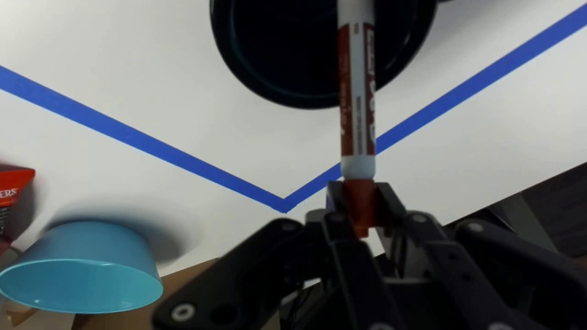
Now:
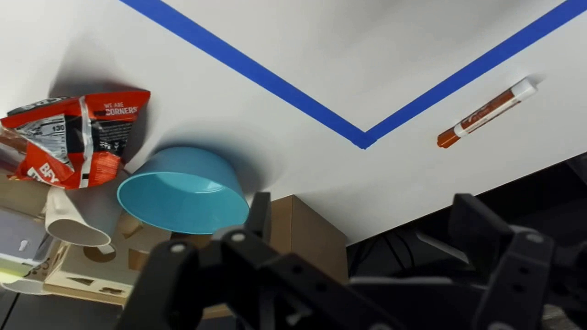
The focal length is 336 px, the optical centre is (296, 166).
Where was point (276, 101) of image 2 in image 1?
[186, 174]
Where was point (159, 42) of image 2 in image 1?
[40, 122]
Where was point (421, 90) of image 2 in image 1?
[333, 162]
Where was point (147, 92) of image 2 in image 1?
[31, 171]
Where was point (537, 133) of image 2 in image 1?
[443, 193]
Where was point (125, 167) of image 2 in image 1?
[12, 244]
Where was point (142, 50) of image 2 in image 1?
[19, 130]
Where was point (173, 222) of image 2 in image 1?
[75, 305]
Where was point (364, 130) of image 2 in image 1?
[282, 197]
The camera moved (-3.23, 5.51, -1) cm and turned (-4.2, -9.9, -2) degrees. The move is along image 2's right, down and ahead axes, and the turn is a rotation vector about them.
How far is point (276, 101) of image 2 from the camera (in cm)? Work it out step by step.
Match in image 1: (186, 174)
Lens distortion: small
Without the rotation = (186, 174) rotated by (4.2, 9.9, 2) degrees = (248, 147)
Shift in y = 147 - 101 = 46 px
Pixels from centre = 147 - 166 = -19 px
Depth = (focal length * move down - pixels from centre * move ahead) / shift = (336 * 5.51 - (-19) * (-1)) / 46 = (1851.36 - 19) / 46 = 1832.36 / 46 = 39.8 cm
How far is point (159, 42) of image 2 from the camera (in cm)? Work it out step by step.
Match in image 1: (40, 122)
Lens distortion: small
Without the rotation = (40, 122) rotated by (4.2, 9.9, 2) degrees = (121, 95)
Shift in y = 95 - 42 = 53 px
Pixels from centre = 95 - 166 = -71 px
Depth = (focal length * move down - pixels from centre * move ahead) / shift = (336 * 5.51 - (-71) * (-1)) / 53 = (1851.36 - 71) / 53 = 1780.36 / 53 = 33.6 cm
